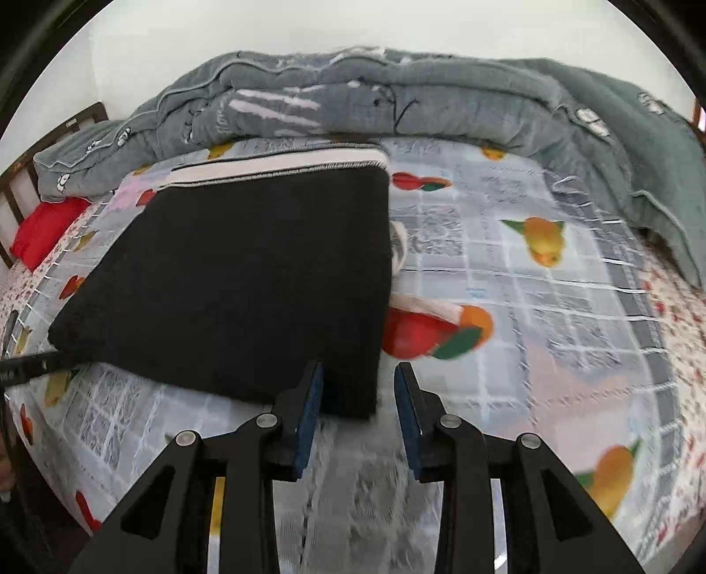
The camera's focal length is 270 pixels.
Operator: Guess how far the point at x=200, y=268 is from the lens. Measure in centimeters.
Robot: Roughly 17.8 cm
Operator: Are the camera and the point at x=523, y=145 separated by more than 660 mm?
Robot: No
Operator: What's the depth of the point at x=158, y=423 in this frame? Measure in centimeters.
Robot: Roughly 13.2 cm
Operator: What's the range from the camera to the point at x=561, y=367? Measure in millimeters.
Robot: Roughly 143 mm
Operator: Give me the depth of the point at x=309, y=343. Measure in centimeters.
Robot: Roughly 13.8 cm
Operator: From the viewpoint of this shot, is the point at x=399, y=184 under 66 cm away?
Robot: Yes
